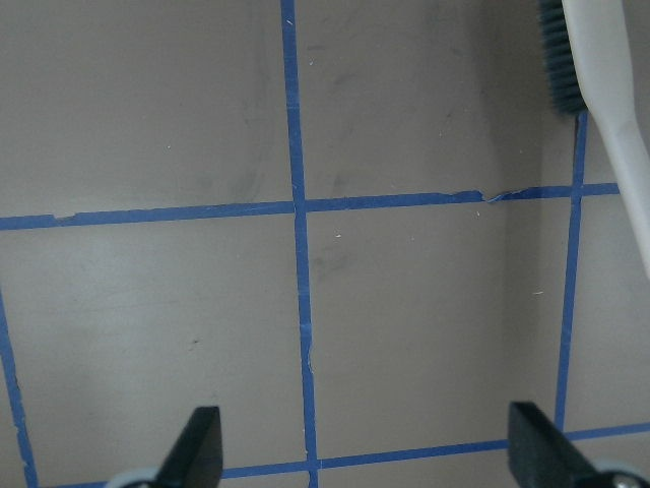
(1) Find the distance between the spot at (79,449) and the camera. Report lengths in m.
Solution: Somewhere near 0.408 m.
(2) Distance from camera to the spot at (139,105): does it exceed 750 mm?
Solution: No.
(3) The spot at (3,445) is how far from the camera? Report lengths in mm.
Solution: The camera is 401 mm from the spot at (3,445).
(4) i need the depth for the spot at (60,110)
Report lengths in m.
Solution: Roughly 0.349 m from the viewpoint.
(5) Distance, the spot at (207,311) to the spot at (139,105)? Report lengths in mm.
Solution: About 171 mm, straight-line.
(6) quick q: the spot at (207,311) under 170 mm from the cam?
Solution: No.
